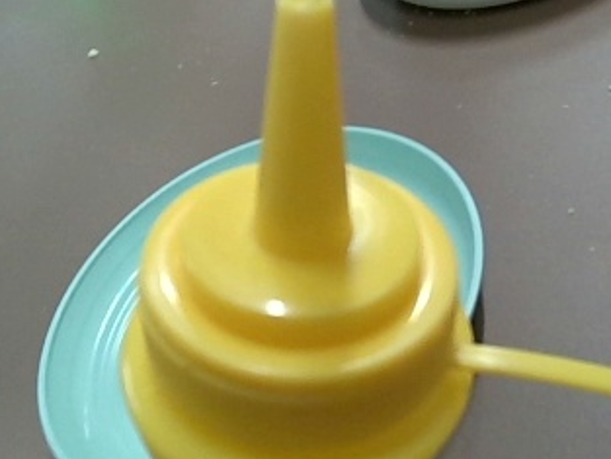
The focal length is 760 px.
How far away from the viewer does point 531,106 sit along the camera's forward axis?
37.0 centimetres

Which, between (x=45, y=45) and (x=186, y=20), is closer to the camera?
(x=186, y=20)

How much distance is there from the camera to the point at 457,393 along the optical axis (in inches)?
3.85

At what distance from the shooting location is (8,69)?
65.0 cm

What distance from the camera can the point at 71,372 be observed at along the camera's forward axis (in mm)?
335

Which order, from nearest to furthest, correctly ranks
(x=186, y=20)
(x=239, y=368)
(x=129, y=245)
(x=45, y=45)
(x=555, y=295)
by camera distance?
(x=239, y=368)
(x=555, y=295)
(x=129, y=245)
(x=186, y=20)
(x=45, y=45)

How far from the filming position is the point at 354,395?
0.285ft

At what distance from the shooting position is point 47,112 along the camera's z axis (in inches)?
22.33

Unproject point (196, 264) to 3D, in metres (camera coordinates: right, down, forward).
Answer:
(-0.013, 0.004, 0.091)

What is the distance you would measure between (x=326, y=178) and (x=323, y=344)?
0.75 inches

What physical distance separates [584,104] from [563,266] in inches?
3.99

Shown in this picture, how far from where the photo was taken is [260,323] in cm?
8.6

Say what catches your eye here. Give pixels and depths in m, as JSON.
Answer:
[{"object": "bottle", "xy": [297, 344], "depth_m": 0.086}]

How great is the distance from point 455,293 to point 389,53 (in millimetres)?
376

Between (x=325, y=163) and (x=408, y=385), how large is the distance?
0.093 ft

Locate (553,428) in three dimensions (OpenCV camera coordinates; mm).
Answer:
(85, 68, 251)

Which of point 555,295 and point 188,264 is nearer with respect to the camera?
point 188,264

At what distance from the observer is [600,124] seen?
34.4 centimetres
